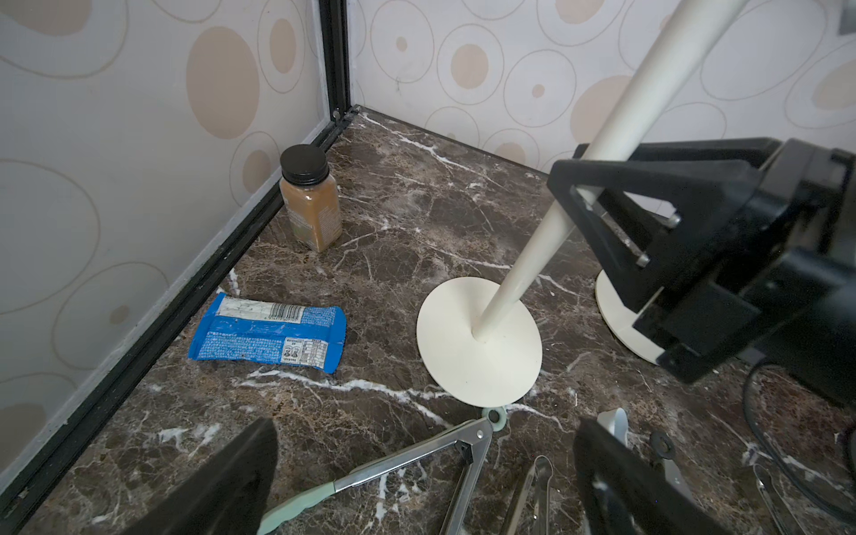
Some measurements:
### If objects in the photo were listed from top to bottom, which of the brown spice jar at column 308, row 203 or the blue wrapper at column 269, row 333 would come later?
the blue wrapper

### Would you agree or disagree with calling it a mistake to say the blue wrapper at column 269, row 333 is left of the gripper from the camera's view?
disagree

